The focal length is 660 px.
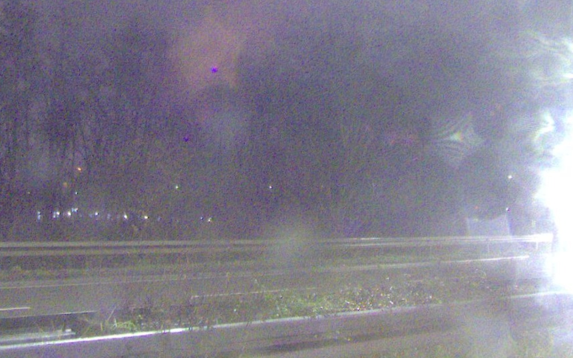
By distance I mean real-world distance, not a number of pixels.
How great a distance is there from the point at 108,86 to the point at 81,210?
19.6 metres

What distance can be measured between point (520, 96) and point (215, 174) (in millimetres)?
23875

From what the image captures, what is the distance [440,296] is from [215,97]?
156 feet

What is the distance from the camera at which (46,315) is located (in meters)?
7.89

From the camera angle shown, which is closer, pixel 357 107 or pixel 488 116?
pixel 357 107

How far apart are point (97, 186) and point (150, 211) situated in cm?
249

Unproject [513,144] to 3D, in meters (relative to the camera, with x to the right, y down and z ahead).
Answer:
(12.48, -1.84, 40.64)

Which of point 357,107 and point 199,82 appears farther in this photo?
point 199,82

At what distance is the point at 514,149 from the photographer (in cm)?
4091

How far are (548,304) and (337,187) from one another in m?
20.9

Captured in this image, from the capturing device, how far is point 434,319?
5.23 m

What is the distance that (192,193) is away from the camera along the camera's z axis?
2672cm

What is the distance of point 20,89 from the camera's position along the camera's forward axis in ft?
126

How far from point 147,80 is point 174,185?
25.6m

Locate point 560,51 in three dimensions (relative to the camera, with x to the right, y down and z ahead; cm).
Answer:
(247, -113, 680)

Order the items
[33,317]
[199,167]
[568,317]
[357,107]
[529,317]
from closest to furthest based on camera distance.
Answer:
[529,317] → [568,317] → [33,317] → [199,167] → [357,107]

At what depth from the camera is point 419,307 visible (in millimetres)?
4951

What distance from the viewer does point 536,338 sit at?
6.45m

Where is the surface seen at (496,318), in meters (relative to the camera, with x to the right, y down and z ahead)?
(1.65, 1.09, 5.71)

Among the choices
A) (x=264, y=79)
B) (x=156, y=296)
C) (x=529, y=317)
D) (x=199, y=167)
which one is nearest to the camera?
(x=156, y=296)

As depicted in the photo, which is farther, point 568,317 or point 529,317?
point 568,317

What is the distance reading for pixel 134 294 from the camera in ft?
13.0

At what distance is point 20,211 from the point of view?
55.3 ft
